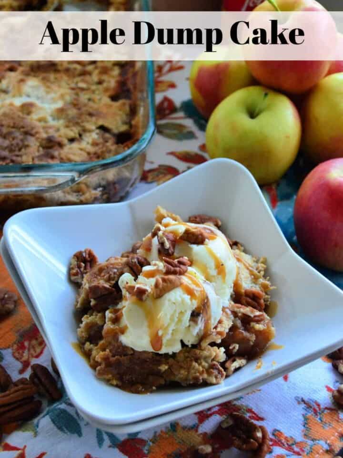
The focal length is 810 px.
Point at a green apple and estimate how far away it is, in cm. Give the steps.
Location: (256, 131)
Opposite edges: (216, 108), (295, 155)
Size in the image = √((295 - 216)² + (155 - 108)²) = 92 px
True size ≈ 6.7 cm
Distance = focal length · true size / size in the image = 810 · 6.7 / 92 = 59.0 cm
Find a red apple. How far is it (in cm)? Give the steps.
Location: (216, 81)
Opposite edges: (191, 95), (246, 65)
Size in the image = √((246 - 191)² + (95 - 65)²) = 63 px
True size ≈ 4.9 cm
Distance = focal length · true size / size in the image = 810 · 4.9 / 63 = 63.0 cm
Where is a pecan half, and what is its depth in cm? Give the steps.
Location: (242, 432)
Opposite edges: (224, 419), (259, 445)
Size in the image = √((259 - 224)² + (445 - 419)²) = 44 px
True size ≈ 2.4 cm
Distance = focal length · true size / size in the image = 810 · 2.4 / 44 = 44.2 cm
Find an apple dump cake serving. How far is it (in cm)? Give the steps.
Location: (172, 307)
Opposite edges: (79, 325), (271, 288)
Size in the image = √((271 - 79)² + (325 - 288)²) = 196 px
True size ≈ 10.3 cm
Distance = focal length · true size / size in the image = 810 · 10.3 / 196 = 42.6 cm
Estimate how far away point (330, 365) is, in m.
0.481
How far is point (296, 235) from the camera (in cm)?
56.8
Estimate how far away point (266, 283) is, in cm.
46.7
